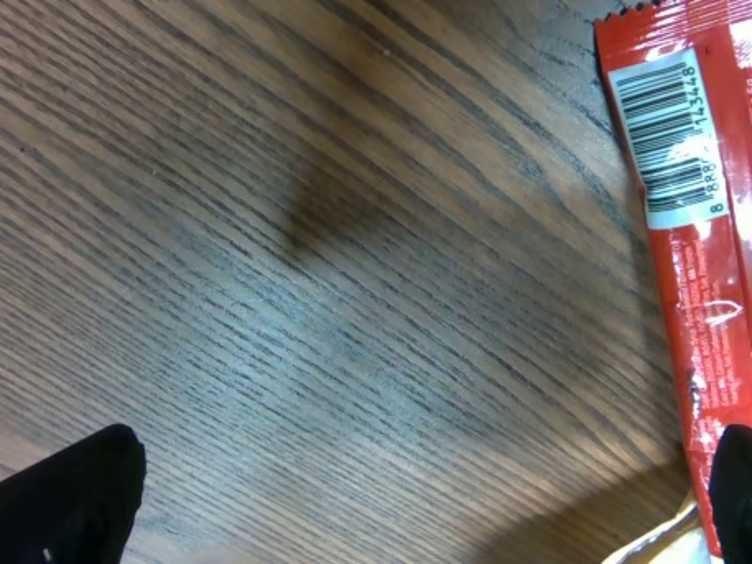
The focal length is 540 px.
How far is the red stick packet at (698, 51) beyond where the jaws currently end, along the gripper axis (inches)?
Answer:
It's 1.5in.
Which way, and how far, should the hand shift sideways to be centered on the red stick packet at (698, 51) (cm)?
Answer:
Best guess: 5.4cm right.
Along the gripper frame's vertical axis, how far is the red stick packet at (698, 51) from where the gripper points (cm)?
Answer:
Move the gripper 6.5cm up.
